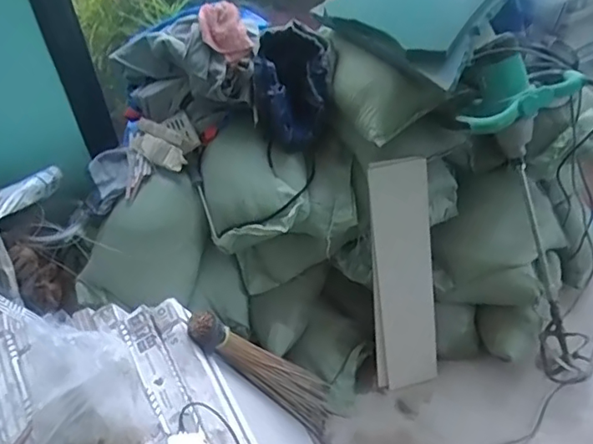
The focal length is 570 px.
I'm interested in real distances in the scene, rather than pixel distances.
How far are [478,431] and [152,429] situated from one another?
868 millimetres

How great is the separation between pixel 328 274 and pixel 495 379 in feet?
1.613

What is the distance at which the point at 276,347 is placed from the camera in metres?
1.358

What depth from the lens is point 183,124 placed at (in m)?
1.300

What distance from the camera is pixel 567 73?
1189 mm

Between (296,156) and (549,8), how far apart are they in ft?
2.719

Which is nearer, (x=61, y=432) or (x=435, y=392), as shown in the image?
(x=61, y=432)

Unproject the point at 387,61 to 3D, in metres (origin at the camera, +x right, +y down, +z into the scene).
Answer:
(0.197, -0.349, 1.226)

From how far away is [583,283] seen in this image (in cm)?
153.3

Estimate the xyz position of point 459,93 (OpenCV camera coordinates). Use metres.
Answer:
(0.377, -0.296, 1.304)

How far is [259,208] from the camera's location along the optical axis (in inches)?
48.80

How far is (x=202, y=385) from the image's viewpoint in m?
0.869

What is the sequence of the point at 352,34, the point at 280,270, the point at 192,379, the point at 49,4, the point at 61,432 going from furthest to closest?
the point at 280,270
the point at 352,34
the point at 49,4
the point at 192,379
the point at 61,432

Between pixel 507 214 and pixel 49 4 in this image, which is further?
pixel 507 214

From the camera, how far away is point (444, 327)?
4.704 feet

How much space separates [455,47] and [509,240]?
502 millimetres

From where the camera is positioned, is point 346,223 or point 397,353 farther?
point 397,353

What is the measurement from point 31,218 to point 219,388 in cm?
64.4

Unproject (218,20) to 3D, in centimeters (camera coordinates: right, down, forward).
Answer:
(-16.9, -43.8, 122.6)

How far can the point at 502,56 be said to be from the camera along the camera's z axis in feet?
3.791

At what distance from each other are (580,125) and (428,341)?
0.649 meters

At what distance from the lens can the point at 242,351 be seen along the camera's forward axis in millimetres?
1041

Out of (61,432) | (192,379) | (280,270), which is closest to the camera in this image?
(61,432)
